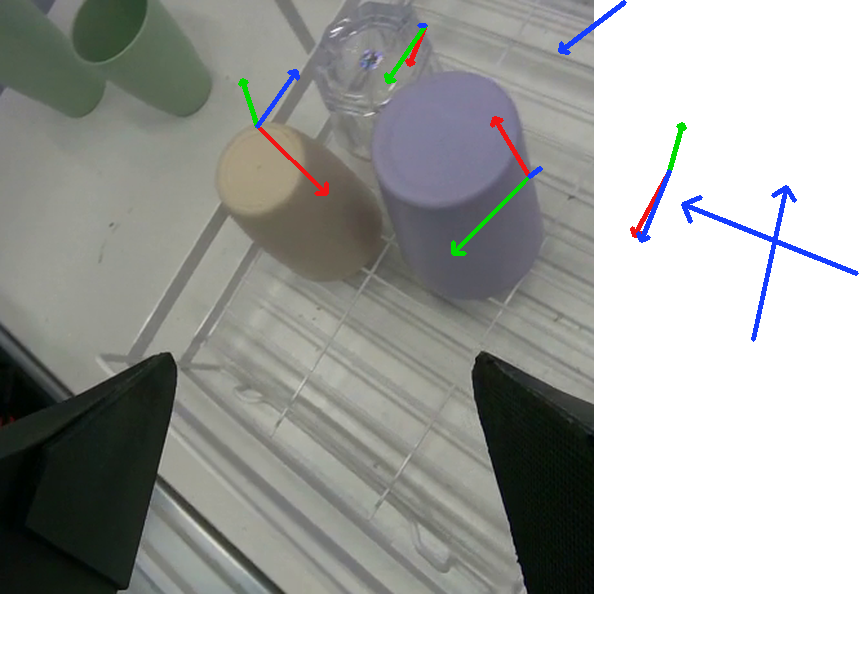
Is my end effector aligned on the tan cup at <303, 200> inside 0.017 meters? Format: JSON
{"result": false}
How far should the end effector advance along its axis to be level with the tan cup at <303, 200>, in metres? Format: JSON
{"result_m": 0.118}
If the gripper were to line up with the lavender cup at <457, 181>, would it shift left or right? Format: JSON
{"result": "right"}
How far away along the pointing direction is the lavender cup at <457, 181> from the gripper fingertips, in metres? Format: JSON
{"result_m": 0.078}
